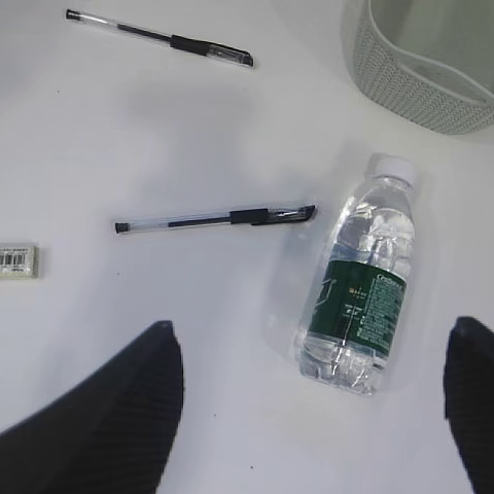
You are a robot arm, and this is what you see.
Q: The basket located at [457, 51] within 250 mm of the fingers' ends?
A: No
